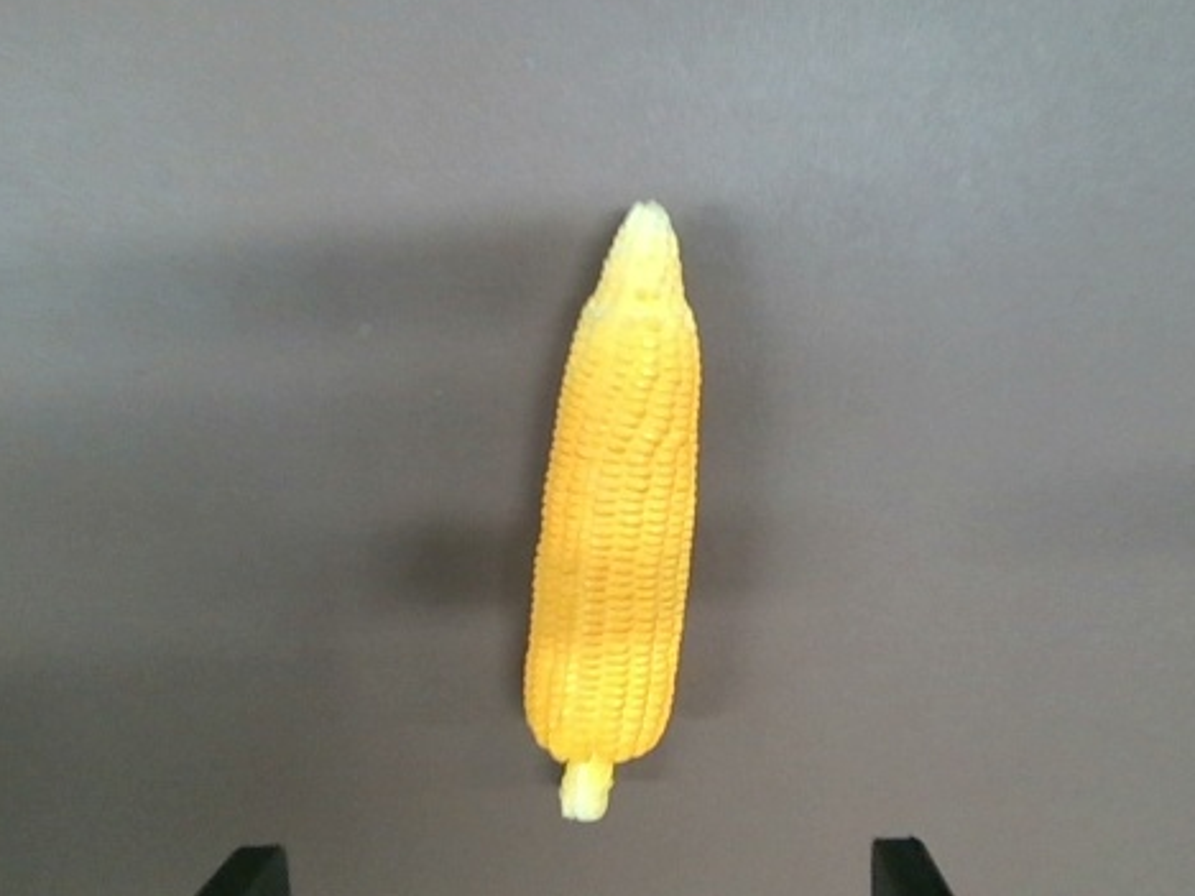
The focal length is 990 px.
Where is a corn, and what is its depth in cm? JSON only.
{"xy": [619, 501], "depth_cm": 29.5}
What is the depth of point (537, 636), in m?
0.32
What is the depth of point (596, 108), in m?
0.30
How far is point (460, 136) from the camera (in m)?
0.30
